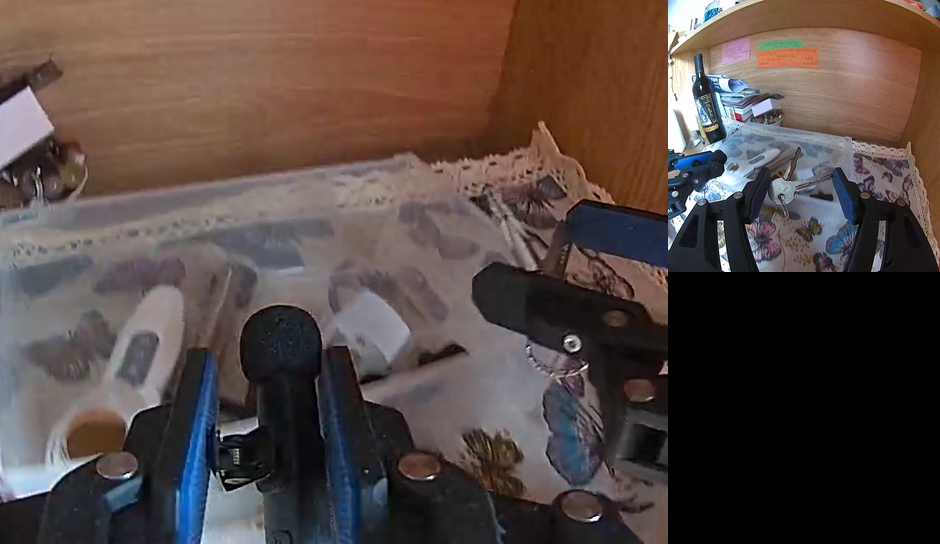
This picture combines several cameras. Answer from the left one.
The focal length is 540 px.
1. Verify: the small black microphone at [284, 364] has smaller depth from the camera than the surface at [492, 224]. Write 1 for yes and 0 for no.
1
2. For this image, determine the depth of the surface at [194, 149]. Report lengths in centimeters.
I'd say 41.9 cm.
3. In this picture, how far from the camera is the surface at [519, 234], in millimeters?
Depth: 416 mm.
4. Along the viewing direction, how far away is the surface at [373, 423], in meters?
About 0.094 m.
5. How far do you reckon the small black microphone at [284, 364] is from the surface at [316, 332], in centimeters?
Roughly 1.1 cm in a straight line.
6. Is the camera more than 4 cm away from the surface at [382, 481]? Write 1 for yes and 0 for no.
1
